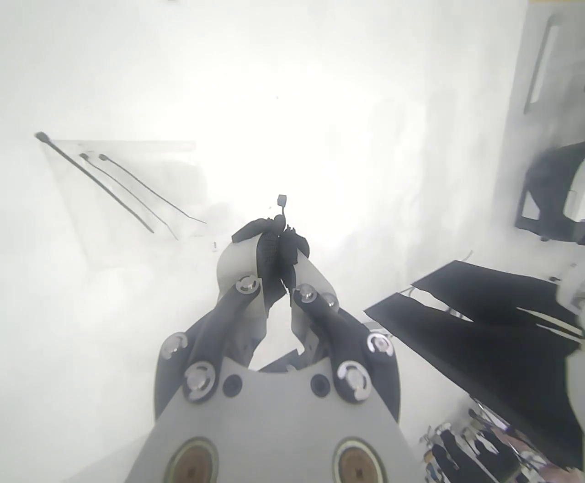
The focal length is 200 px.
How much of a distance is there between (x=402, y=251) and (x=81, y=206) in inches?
16.66

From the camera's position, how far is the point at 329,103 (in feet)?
0.752

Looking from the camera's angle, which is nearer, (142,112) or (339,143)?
(142,112)

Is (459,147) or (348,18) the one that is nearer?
(348,18)

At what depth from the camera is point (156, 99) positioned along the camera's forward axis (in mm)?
174

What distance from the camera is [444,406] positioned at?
2374mm

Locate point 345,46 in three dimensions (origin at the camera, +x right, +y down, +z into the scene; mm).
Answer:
(69, -206, 217)

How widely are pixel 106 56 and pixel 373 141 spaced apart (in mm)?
276

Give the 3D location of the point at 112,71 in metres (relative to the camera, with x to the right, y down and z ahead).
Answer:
(-0.132, -0.132, 0.159)

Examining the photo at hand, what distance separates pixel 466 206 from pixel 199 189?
0.464 m

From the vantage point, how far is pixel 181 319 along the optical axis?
0.785ft

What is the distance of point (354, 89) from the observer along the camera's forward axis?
0.771 ft

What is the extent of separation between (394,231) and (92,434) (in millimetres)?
478

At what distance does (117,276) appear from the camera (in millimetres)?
202

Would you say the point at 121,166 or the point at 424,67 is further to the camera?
the point at 424,67

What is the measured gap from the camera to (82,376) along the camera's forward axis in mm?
216

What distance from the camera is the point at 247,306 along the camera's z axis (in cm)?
8.7
